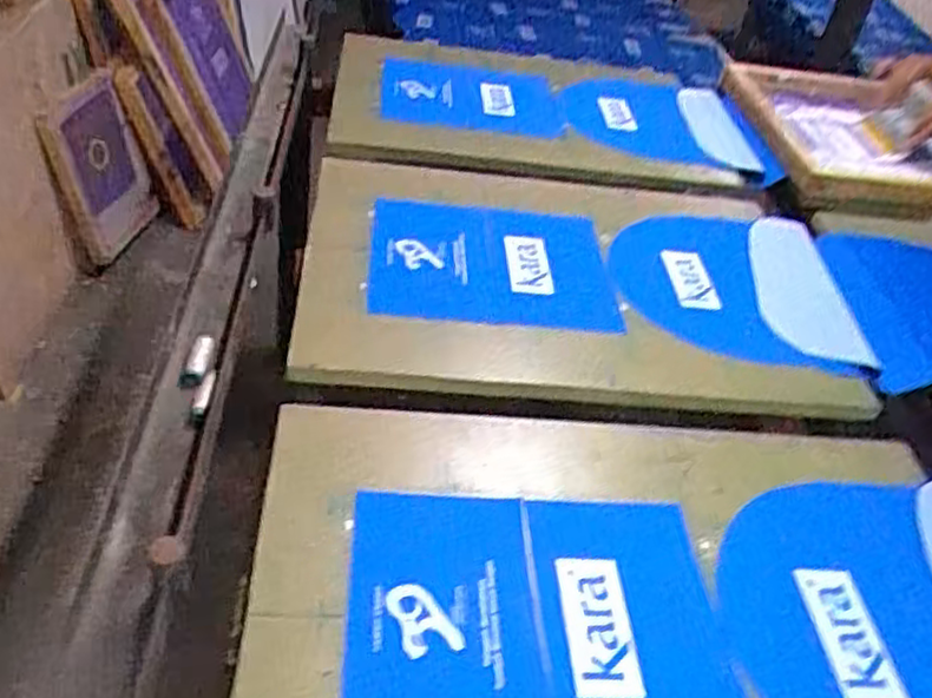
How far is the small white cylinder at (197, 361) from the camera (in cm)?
79.9
